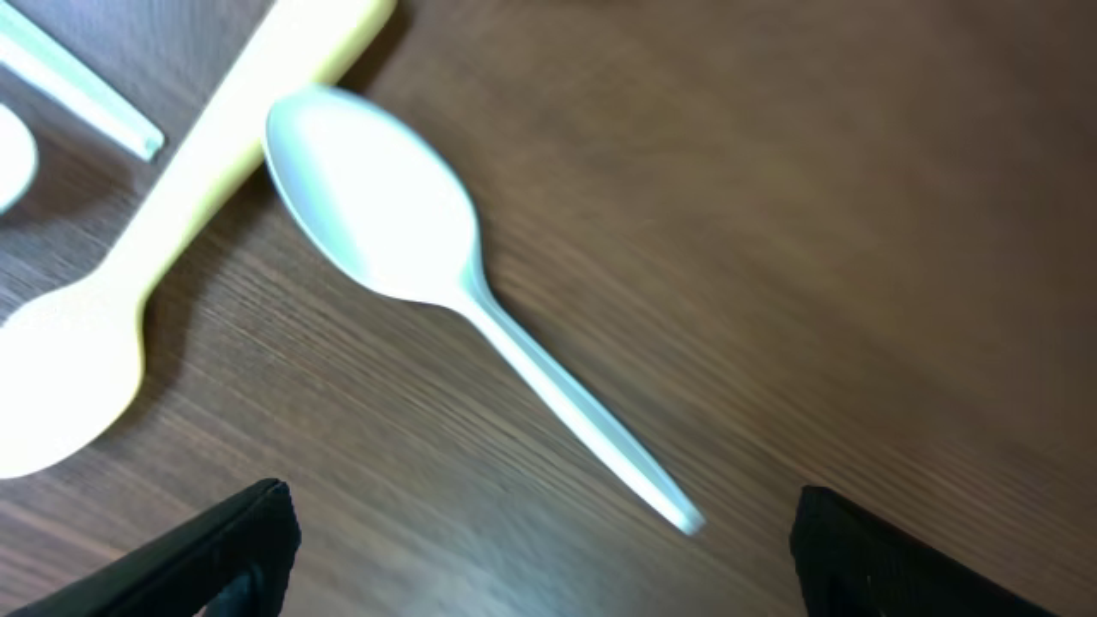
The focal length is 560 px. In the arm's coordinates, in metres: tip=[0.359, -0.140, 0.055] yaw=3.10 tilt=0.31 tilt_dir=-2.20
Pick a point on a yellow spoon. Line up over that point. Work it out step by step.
Yellow spoon: at (71, 336)
Where the gripper would land: (502, 386)
Offset right in the image ≈ -0.111 m
Offset up in the image ≈ 0.018 m
Image right, in the arm's axes = (cos(yaw), sin(yaw)) = (cos(3.10), sin(3.10)) = (-0.999, 0.042)
Image up, in the arm's axes = (-sin(yaw), cos(yaw)) = (-0.042, -0.999)
Move = offset right × image right + offset up × image up = -0.111 × (-0.999, 0.042) + 0.018 × (-0.042, -0.999) = (0.110, -0.023) m
New position = tip + move = (0.359, -0.140) + (0.110, -0.023) = (0.469, -0.163) m
Length of the move = √(0.110² + (-0.023)²) = 0.112 m
Already lined up (within 0.02 m)? 0.112 ≥ 0.02, so no
